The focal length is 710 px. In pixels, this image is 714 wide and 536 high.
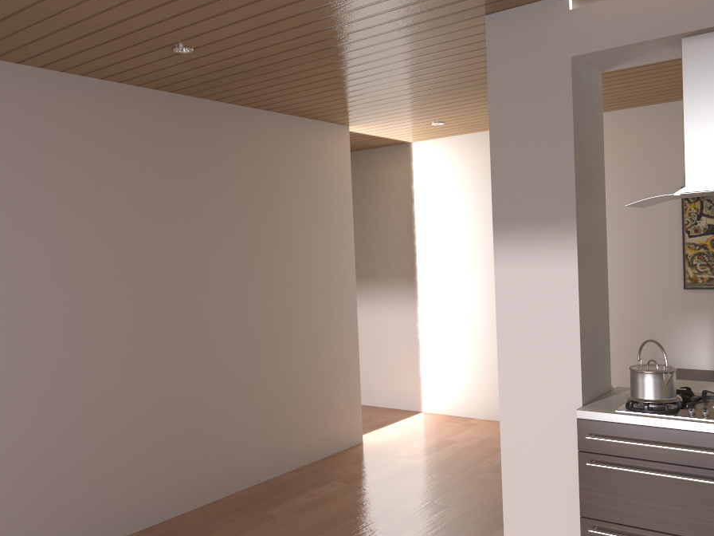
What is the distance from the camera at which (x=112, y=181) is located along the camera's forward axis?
4169 millimetres

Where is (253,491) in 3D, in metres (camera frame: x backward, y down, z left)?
(-4.89, 1.56, 0.72)

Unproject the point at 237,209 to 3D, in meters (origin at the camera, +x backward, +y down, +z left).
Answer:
(-4.96, -0.41, 0.84)

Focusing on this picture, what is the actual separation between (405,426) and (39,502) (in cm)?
354

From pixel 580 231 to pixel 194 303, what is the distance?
2.57m

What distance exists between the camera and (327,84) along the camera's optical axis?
14.8ft

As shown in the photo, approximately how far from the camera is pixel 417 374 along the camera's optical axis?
7.12 meters

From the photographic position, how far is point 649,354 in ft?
18.9

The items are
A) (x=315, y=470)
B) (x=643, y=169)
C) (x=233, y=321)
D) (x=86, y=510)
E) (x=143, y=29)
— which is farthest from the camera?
(x=643, y=169)

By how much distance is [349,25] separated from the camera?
3374 mm

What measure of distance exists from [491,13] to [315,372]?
3177mm

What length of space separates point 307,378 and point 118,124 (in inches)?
93.9

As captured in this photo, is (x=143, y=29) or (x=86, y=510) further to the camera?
(x=86, y=510)

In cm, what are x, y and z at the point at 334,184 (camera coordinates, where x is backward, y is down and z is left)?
(-582, -68, 19)

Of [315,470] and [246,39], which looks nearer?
[246,39]

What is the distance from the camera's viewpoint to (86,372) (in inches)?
157

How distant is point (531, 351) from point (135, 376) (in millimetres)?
2382

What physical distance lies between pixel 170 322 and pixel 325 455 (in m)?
1.90

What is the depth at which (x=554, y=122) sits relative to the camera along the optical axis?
3141mm

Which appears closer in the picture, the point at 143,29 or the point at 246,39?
the point at 143,29

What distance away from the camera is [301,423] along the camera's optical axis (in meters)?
5.43

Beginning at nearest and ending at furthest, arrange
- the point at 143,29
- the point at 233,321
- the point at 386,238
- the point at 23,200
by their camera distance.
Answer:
the point at 143,29 → the point at 23,200 → the point at 233,321 → the point at 386,238

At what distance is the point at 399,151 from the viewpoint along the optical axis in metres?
7.15
